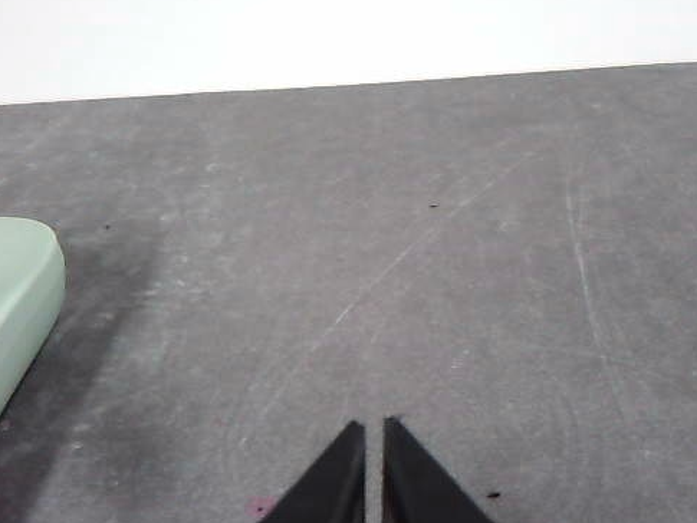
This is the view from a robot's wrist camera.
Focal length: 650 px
the spot at pixel (416, 157) vs the spot at pixel (554, 206) closest: The spot at pixel (554, 206).
the spot at pixel (578, 311) vs the spot at pixel (566, 91) closest: The spot at pixel (578, 311).
the spot at pixel (312, 86) vs the spot at pixel (538, 441) closest: The spot at pixel (538, 441).
the spot at pixel (367, 15) depth value: 0.659 m.
